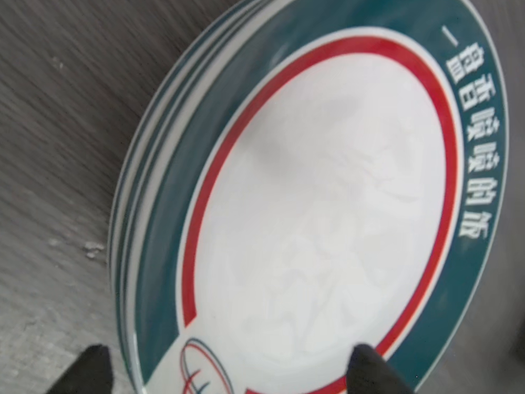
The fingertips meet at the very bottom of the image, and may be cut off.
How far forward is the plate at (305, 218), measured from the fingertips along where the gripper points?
6.9 centimeters

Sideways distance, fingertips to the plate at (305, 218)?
3.7 centimeters right

